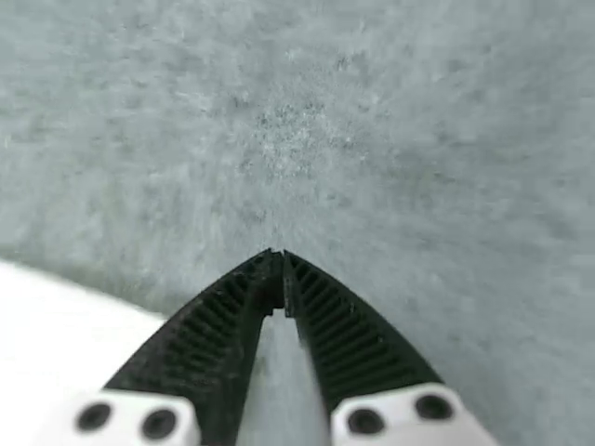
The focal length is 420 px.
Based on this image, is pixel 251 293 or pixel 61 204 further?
pixel 61 204

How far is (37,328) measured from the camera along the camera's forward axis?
19.7 cm

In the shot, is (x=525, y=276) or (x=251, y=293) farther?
(x=525, y=276)

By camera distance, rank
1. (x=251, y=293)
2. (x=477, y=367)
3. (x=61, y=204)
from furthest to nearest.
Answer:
(x=477, y=367), (x=61, y=204), (x=251, y=293)

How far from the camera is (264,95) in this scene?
205 mm

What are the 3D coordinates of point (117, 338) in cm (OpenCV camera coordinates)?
(-8.3, 5.8, 20.1)

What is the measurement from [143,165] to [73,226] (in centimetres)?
4.3

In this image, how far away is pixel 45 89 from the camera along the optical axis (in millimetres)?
195

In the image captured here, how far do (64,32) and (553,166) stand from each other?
0.828 ft

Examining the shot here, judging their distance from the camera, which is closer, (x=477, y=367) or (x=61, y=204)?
(x=61, y=204)

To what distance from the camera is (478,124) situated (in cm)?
21.9

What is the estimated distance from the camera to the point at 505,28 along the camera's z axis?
218 mm

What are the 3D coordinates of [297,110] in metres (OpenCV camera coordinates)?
(0.003, -0.052, 0.208)

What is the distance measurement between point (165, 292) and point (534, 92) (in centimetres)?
21.4

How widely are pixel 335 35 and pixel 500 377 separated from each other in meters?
0.197

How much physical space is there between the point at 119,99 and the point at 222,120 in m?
0.048

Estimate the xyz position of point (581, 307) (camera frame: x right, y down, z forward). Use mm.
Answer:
(157, 49, 230)

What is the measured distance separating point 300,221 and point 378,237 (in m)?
0.041

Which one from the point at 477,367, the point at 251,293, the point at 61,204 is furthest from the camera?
the point at 477,367

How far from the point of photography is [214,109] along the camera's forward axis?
0.666ft

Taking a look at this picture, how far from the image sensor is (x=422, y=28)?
213 millimetres

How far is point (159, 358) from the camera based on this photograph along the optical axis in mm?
90

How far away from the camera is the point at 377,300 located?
0.708 feet
